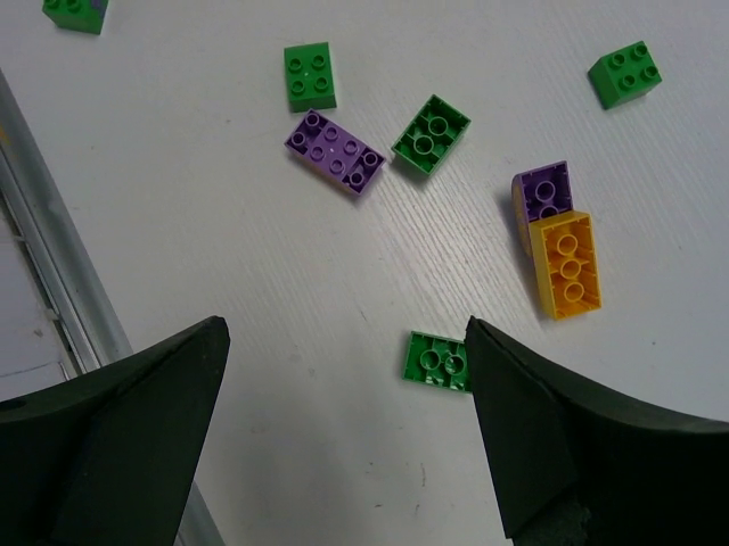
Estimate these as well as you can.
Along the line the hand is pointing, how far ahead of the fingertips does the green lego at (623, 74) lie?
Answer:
approx. 21.7cm
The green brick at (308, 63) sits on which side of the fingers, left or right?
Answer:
left
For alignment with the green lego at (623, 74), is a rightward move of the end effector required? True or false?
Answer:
true
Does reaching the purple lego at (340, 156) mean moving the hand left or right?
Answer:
left
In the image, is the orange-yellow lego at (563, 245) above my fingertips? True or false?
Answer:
true
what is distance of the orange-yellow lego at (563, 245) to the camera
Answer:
approx. 28.4cm
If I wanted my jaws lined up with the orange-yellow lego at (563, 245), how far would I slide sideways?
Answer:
right 13.2cm
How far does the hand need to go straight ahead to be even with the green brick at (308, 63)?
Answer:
approx. 22.8cm
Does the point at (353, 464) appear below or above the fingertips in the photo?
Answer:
below
